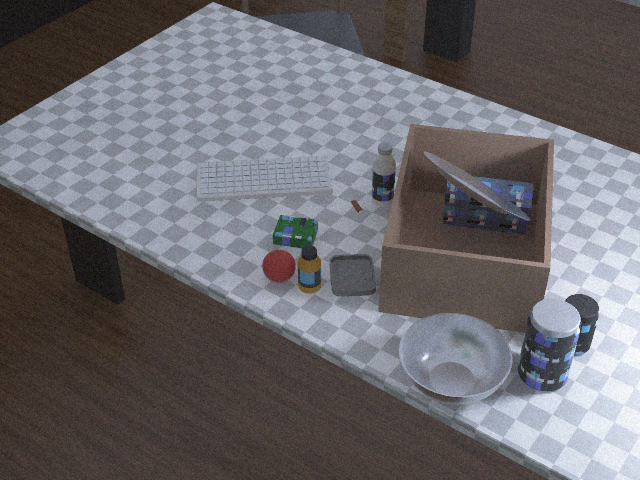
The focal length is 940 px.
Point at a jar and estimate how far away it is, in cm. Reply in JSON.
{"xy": [549, 344], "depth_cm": 158.9}
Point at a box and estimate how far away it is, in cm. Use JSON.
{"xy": [295, 231], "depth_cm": 196.1}
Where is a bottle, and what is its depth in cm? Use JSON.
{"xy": [309, 270], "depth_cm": 182.0}
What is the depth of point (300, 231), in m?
1.961
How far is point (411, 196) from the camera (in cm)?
208.7
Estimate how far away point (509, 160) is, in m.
2.002
